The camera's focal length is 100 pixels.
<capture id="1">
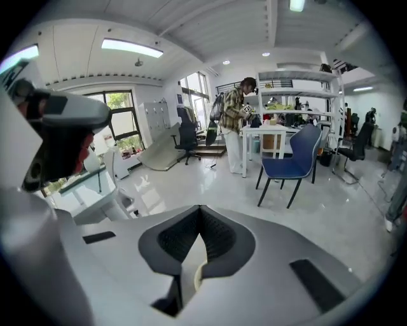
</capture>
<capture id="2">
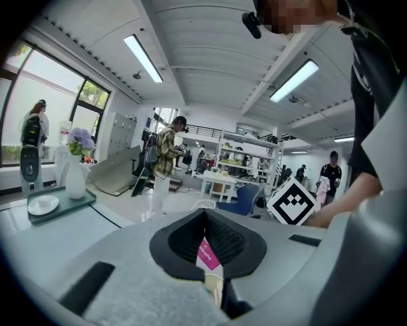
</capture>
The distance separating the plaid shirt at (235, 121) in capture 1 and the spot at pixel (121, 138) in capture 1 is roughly 11.1 ft.
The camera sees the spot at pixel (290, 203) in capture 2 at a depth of 0.4 ft.
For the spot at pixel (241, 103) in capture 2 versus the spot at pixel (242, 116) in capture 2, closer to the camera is the spot at pixel (241, 103) in capture 2.
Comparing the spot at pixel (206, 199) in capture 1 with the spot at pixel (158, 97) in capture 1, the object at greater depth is the spot at pixel (158, 97) in capture 1.
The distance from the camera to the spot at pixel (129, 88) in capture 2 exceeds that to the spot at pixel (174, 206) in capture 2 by 1.5 ft.
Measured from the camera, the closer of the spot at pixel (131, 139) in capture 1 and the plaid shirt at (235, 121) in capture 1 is the plaid shirt at (235, 121) in capture 1.
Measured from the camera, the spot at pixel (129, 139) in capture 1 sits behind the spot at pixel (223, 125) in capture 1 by 5.1 ft.
